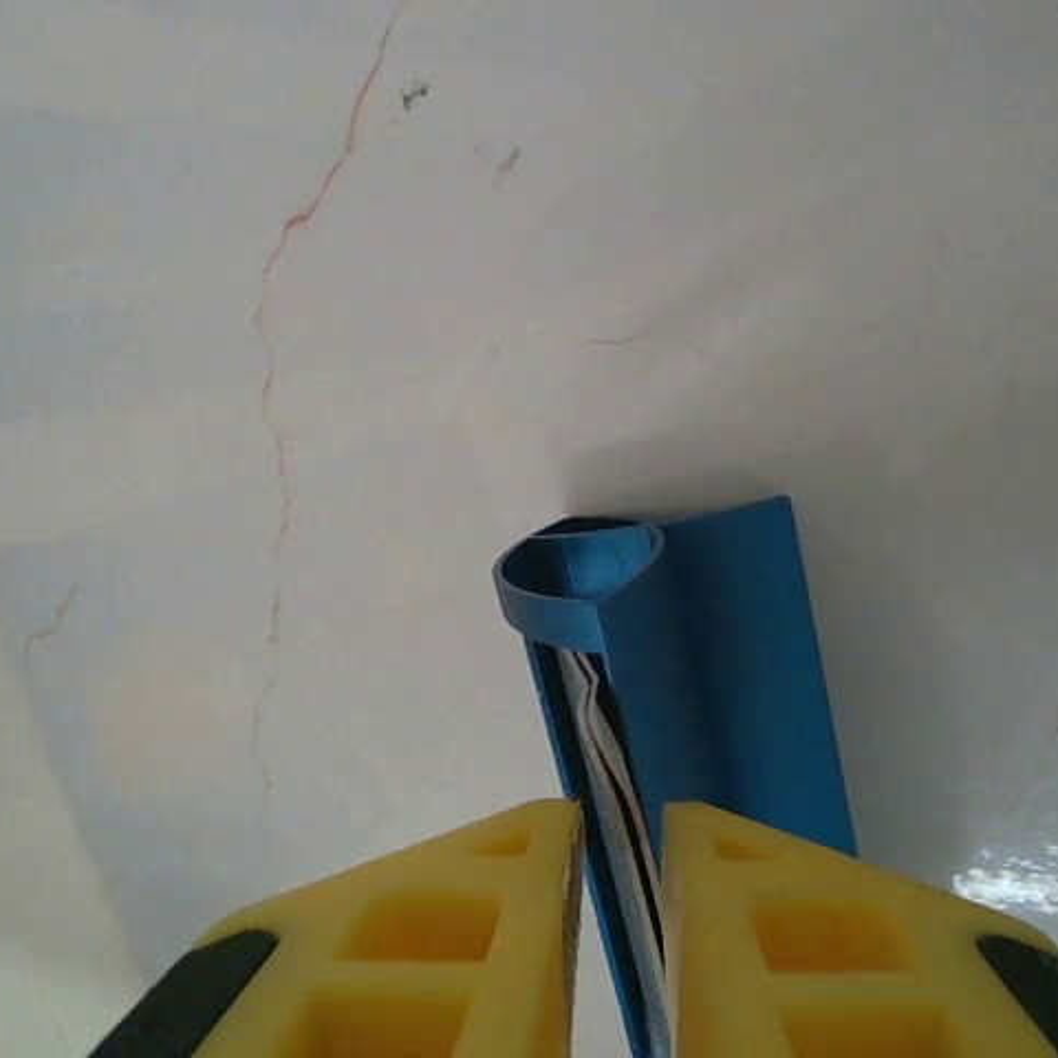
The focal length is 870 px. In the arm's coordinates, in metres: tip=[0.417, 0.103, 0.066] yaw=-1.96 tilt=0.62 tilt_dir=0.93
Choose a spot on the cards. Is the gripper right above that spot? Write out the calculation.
Cards: at (616, 739)
Going straight down, the gripper lands at: (789, 681)
Gap right in the picture ~ -0.010 m
Gap up in the picture ~ 0.001 m
Picture right, in the arm's axes = (cos(yaw), sin(yaw)) = (cos(-1.96), sin(-1.96)) = (-0.379, -0.925)
Picture up, in the arm's axes = (-sin(yaw), cos(yaw)) = (0.925, -0.379)
Move = gap right * picture right + gap up * picture up = -0.010 * (-0.379, -0.925) + 0.001 * (0.925, -0.379) = (0.005, 0.009) m
Goal = tip + move = (0.417, 0.103) + (0.005, 0.009) = (0.422, 0.112) m
Distance to move = sqrt(0.005**2 + 0.009**2) = 0.010 m
Lined up (within 0.02 m)? 0.010 < 0.02, so yes
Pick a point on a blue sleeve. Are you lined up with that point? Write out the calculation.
Blue sleeve: at (737, 664)
Going straight down, the gripper lands at: (789, 681)
Gap right in the picture ~ -0.007 m
Gap up in the picture ~ 0.003 m
Picture right, in the arm's axes = (cos(yaw), sin(yaw)) = (cos(-1.96), sin(-1.96)) = (-0.379, -0.925)
Picture up, in the arm's axes = (-sin(yaw), cos(yaw)) = (0.925, -0.379)
Move = gap right * picture right + gap up * picture up = -0.007 * (-0.379, -0.925) + 0.003 * (0.925, -0.379) = (0.005, 0.005) m
Goal = tip + move = (0.417, 0.103) + (0.005, 0.005) = (0.422, 0.108) m
Distance to move = sqrt(0.005**2 + 0.005**2) = 0.007 m
Lined up (within 0.02 m)? 0.007 < 0.02, so yes
